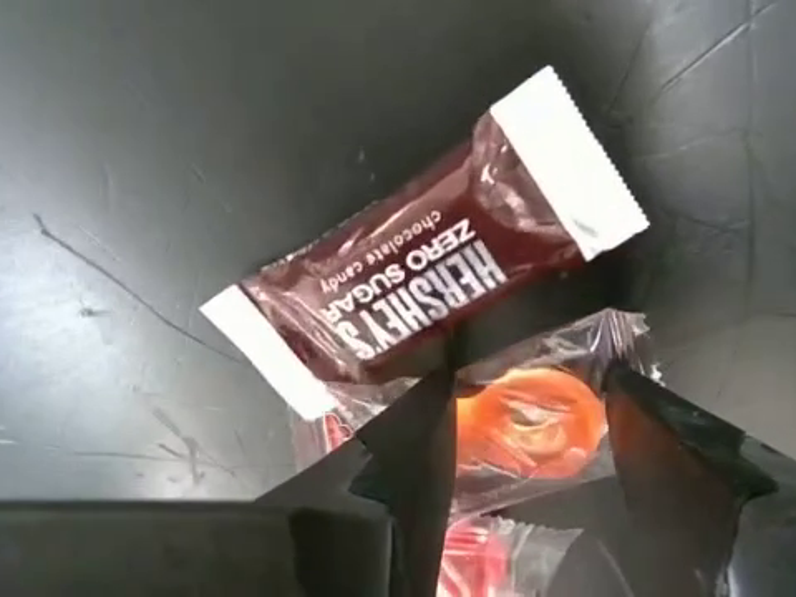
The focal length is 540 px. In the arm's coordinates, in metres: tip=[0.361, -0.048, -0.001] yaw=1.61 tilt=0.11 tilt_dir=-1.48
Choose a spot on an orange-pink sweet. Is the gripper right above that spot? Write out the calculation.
Orange-pink sweet: at (524, 413)
Going straight down, the gripper lands at: (530, 392)
Error right in the picture ≈ -0.001 m
Error up in the picture ≈ -0.003 m
Picture right, in the arm's axes = (cos(yaw), sin(yaw)) = (cos(1.61), sin(1.61)) = (-0.039, 0.999)
Picture up, in the arm's axes = (-sin(yaw), cos(yaw)) = (-0.999, -0.039)
Move = error right × picture right + error up × picture up = -0.001 × (-0.039, 0.999) + (-0.003) × (-0.999, -0.039) = (0.003, -0.001) m
Target = tip + move = (0.361, -0.048) + (0.003, -0.001) = (0.364, -0.049) m
Distance to move = √(0.003² + (-0.001)²) = 0.003 m
Lined up (within 0.02 m)? 0.003 < 0.02, so yes
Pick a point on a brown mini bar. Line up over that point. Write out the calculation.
Brown mini bar: at (422, 299)
Going straight down, the gripper lands at: (530, 392)
Error right in the picture ≈ -0.020 m
Error up in the picture ≈ 0.021 m
Picture right, in the arm's axes = (cos(yaw), sin(yaw)) = (cos(1.61), sin(1.61)) = (-0.039, 0.999)
Picture up, in the arm's axes = (-sin(yaw), cos(yaw)) = (-0.999, -0.039)
Move = error right × picture right + error up × picture up = -0.020 × (-0.039, 0.999) + 0.021 × (-0.999, -0.039) = (-0.020, -0.021) m
Target = tip + move = (0.361, -0.048) + (-0.020, -0.021) = (0.341, -0.069) m
Distance to move = √((-0.020)² + (-0.021)²) = 0.029 m
Lined up before the move (within 0.02 m)? 0.029 ≥ 0.02, so no
